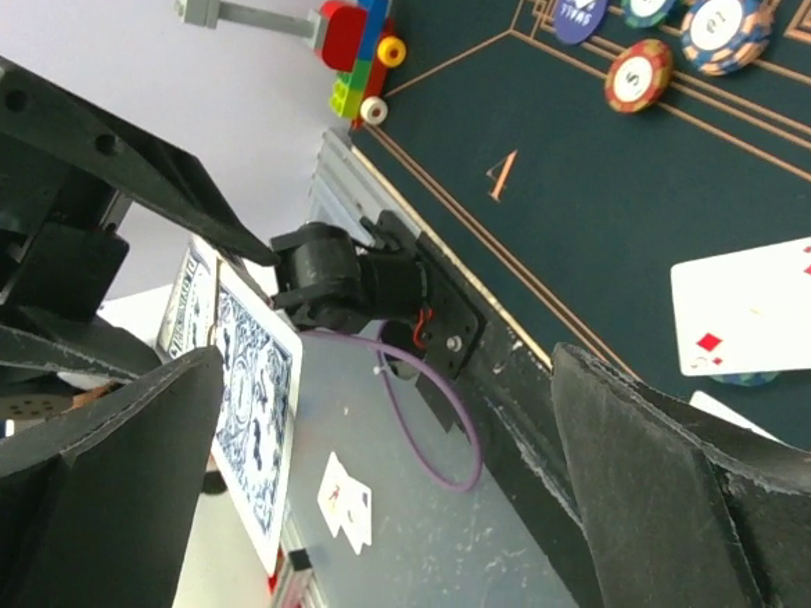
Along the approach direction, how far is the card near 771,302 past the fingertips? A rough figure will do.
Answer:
12 cm or so.
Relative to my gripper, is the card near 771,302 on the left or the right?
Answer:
Pretty sure it's right.
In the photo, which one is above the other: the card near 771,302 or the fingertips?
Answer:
The card near 771,302 appears above the fingertips in the photo.
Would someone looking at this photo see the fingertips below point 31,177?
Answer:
Yes.
